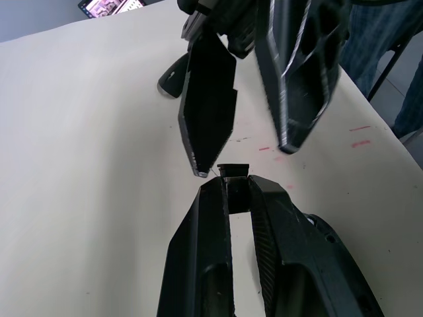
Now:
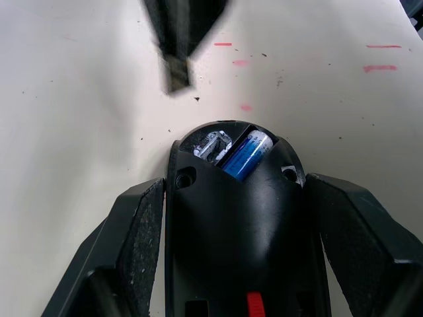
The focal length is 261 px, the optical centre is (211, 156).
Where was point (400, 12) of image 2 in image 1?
[364, 101]
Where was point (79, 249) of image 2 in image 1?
on the gripper
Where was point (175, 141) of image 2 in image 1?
hidden
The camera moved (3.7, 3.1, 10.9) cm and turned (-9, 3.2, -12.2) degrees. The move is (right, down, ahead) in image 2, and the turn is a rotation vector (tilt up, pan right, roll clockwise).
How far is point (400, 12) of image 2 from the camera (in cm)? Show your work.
Same point in image 1: (364, 101)
Lens distortion: small
Without the rotation = (364, 101) rotated by (9, -3.2, 12.2) degrees = (363, 92)
Disparity in y = 92 − 12 = 80 px
Pixels from centre = 92 − 156 = -64 px
Depth = (focal length × move down − pixels from centre × move ahead) / disparity = (261 × 3.1 − (-64) × 10.9) / 80 = (809.1 − (-697.6)) / 80 = 1506.7 / 80 = 18.8 cm
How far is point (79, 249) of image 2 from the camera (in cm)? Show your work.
Same point in image 1: it moves with the camera, so can't triangulate
Depth by eye ≈ 6.2 cm
